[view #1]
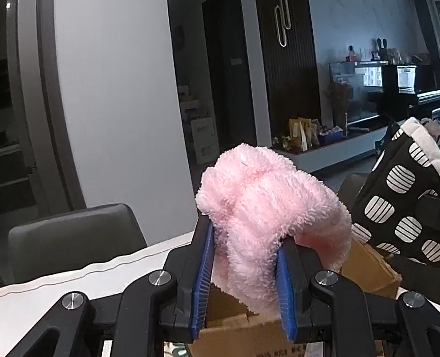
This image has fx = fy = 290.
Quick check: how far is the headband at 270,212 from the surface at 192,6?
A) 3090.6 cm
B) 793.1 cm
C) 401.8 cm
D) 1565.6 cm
C)
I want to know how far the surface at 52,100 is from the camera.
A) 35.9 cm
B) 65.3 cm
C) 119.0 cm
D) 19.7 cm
C)
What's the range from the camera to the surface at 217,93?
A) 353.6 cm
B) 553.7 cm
A)
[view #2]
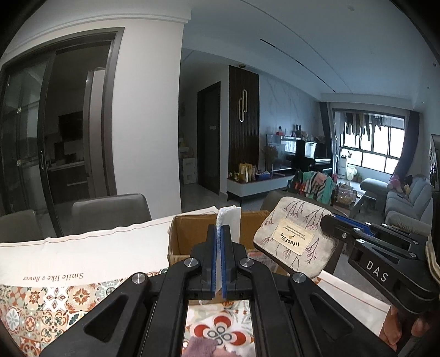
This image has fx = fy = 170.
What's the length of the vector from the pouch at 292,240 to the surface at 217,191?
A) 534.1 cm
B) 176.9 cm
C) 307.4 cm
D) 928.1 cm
C)
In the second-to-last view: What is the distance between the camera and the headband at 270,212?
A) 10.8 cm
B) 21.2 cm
A)
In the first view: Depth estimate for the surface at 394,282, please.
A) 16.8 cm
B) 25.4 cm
B)
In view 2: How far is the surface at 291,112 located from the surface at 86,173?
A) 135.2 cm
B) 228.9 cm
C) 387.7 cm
C)
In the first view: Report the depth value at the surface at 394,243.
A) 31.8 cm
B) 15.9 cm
B)
